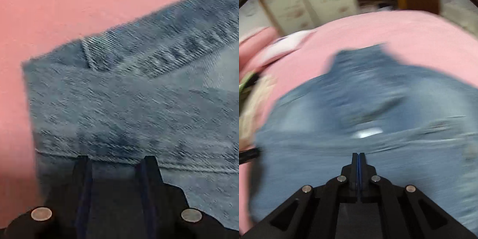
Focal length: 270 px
Prompt: In the actual world, the surface at (49, 70) is how far from the surface at (236, 89)?
(1) 0.024 meters
(2) 0.012 meters
(3) 0.050 meters
(4) 0.102 meters
Response: (4) 0.102 meters

Prompt: Tell me if the surface at (119, 134) is nearer to the camera than 0.23 meters.
(1) Yes
(2) No
Response: (1) Yes

Prompt: Estimate how far from the lens the surface at (107, 216) is.
(1) 0.125 meters
(2) 0.268 meters
Response: (1) 0.125 meters

Prompt: Let me know the depth of the surface at (190, 23).
(1) 0.215 meters
(2) 0.140 meters
Response: (2) 0.140 meters

Prompt: how far away is the surface at (236, 89) from the camera in this shot
(1) 0.141 meters
(2) 0.208 meters
Response: (1) 0.141 meters

Prompt: What's the camera depth reading for the surface at (49, 70)?
(1) 0.186 meters
(2) 0.128 meters
Response: (2) 0.128 meters

